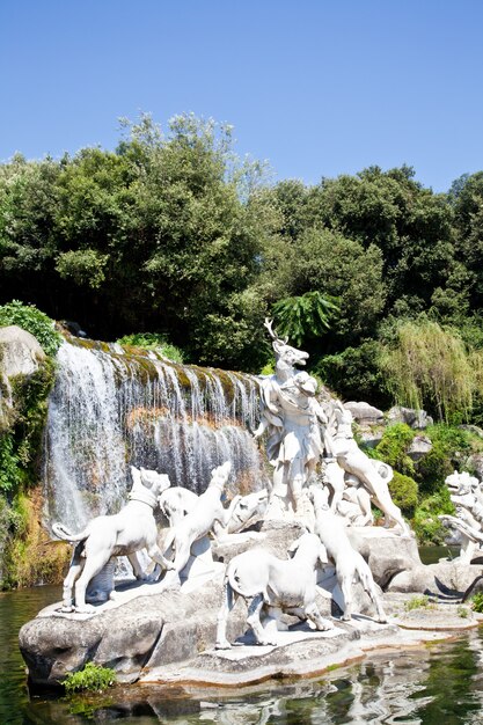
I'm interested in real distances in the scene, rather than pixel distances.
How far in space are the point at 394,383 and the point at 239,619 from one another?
76.5 ft

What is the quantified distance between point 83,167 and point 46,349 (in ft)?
43.4

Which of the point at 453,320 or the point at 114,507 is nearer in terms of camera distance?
the point at 114,507

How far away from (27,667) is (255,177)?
2940 centimetres

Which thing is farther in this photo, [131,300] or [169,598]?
[131,300]

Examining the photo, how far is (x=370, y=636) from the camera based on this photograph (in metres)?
8.39

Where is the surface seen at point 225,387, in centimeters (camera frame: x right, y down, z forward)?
(-45, 69, 2217)

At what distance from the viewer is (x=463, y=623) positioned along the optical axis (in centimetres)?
943

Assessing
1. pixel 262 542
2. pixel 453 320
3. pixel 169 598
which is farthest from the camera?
pixel 453 320

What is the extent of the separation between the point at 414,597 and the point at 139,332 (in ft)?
70.7

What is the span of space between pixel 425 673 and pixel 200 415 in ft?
46.5

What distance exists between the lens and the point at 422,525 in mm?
25031

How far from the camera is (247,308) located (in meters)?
29.3

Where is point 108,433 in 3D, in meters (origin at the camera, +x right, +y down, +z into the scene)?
(-3.19, 1.70, 19.17)

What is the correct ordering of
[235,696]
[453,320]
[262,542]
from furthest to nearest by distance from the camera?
1. [453,320]
2. [262,542]
3. [235,696]

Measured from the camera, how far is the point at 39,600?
13.1 meters

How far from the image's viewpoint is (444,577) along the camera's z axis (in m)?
11.6

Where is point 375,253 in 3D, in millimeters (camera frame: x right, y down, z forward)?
(5669, -4618, 33812)

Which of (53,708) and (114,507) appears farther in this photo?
(114,507)

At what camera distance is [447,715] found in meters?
6.04

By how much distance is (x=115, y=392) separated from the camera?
19.7 m

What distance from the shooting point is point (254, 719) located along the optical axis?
234 inches

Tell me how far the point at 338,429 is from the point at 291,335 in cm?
1920
